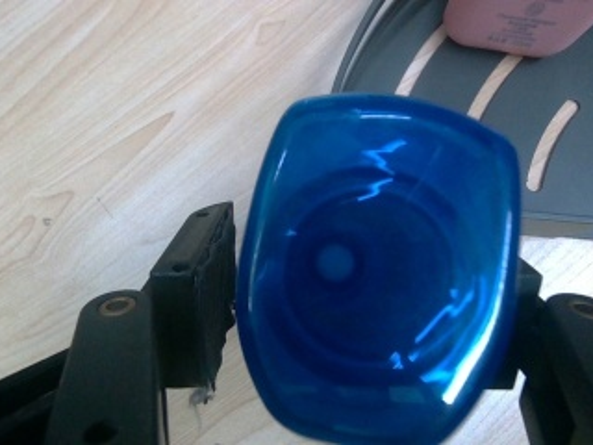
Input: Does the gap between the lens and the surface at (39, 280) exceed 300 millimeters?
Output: No
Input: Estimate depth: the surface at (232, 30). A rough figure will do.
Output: 235 millimeters
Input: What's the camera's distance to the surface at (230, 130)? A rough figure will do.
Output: 225 millimeters
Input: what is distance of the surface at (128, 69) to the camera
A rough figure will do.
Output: 234 millimeters
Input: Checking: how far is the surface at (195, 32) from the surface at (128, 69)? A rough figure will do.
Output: 45 millimeters
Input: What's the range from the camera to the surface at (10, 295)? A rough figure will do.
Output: 215 millimeters
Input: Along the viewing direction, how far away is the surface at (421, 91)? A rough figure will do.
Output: 222 millimeters
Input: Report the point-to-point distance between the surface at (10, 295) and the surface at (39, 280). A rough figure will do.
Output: 18 millimeters
